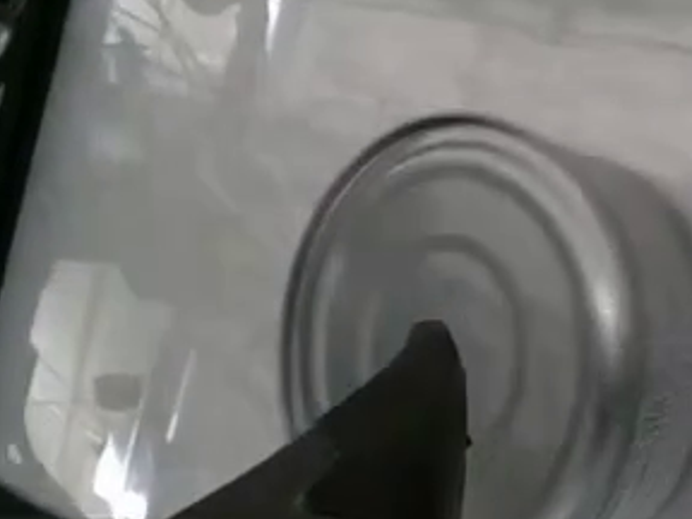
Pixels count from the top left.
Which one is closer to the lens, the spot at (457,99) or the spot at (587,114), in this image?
Going with the spot at (587,114).

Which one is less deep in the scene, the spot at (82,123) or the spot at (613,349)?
The spot at (613,349).

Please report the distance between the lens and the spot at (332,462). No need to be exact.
3 inches from the camera.

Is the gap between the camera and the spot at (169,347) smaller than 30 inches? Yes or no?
yes

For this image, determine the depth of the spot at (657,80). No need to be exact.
Approximately 6 inches.

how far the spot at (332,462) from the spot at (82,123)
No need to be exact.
It's about 12 inches.

